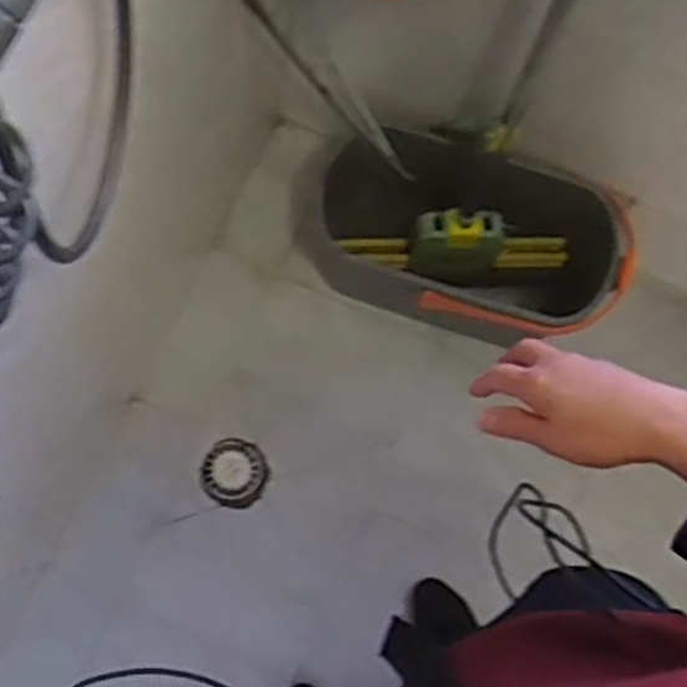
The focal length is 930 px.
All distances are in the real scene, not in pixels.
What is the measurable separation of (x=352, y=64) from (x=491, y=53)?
0.663 feet

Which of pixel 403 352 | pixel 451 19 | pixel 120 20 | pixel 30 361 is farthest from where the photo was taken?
pixel 403 352

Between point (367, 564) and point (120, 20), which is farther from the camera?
point (367, 564)

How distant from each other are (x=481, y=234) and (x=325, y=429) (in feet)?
1.369

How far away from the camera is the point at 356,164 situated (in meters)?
1.631

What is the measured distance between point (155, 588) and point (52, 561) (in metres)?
0.160

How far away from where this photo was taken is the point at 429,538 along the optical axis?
1.476m

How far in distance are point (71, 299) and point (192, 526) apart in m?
0.417

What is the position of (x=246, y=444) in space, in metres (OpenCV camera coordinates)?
(-0.161, 0.167, 1.530)

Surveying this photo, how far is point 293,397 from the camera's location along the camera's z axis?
1.614 metres

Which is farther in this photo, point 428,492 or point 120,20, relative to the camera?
point 428,492

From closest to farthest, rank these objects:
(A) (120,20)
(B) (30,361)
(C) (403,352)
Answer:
(A) (120,20), (B) (30,361), (C) (403,352)

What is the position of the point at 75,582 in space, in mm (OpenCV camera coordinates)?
(-399, 357, 1354)

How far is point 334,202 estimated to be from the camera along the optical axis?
66.92 inches

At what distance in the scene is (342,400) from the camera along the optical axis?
63.90 inches

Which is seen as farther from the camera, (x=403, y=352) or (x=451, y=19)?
(x=403, y=352)

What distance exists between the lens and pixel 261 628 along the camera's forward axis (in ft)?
4.623

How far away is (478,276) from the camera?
162.5 cm

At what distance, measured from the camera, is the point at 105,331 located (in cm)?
151.9

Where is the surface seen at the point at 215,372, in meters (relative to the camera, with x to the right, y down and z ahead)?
(-0.221, 0.050, 1.588)

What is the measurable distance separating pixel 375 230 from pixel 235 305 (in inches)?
12.43

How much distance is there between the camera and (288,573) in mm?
1446

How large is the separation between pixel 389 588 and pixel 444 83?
0.769 meters
